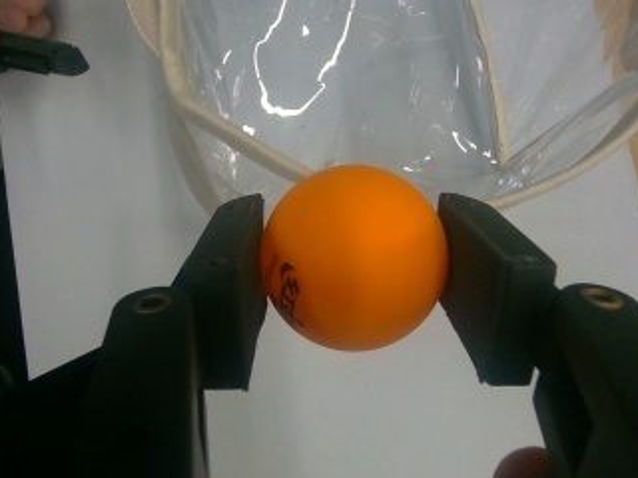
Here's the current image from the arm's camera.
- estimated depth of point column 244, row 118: 0.346 m.
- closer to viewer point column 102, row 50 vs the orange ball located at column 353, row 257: The orange ball located at column 353, row 257.
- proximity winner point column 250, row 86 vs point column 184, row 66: Point column 184, row 66.
